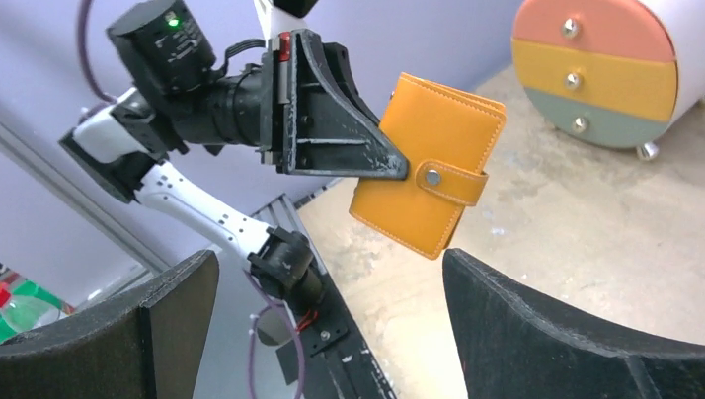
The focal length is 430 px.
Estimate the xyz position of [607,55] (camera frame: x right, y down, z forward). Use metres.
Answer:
(0.304, -0.171, 0.525)

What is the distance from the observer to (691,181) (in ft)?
1.84

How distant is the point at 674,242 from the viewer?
20.34 inches

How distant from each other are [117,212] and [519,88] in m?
0.79

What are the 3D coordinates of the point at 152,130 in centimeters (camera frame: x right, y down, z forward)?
(-17.5, -6.0, 36.9)

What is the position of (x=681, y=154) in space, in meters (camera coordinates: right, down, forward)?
(0.443, -0.060, 0.593)

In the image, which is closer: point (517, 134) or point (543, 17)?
point (543, 17)

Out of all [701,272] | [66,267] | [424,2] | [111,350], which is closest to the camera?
[111,350]

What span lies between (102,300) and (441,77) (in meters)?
0.94

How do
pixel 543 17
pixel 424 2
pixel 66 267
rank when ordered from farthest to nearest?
pixel 66 267 → pixel 424 2 → pixel 543 17

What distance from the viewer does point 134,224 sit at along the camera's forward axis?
2.637ft

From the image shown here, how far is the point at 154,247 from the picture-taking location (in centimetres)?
84.2

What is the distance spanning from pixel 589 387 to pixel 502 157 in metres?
0.70

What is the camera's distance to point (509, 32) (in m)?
0.92

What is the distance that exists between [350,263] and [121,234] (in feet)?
1.43

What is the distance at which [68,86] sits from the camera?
66.1 centimetres

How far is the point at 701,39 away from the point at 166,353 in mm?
603

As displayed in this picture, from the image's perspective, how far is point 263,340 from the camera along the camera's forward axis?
67.3 centimetres

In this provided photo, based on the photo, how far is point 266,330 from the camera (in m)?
0.68

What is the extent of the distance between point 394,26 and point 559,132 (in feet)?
1.16

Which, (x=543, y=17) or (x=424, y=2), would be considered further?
(x=424, y=2)

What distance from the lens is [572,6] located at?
1.721ft

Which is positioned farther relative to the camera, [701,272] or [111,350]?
[701,272]
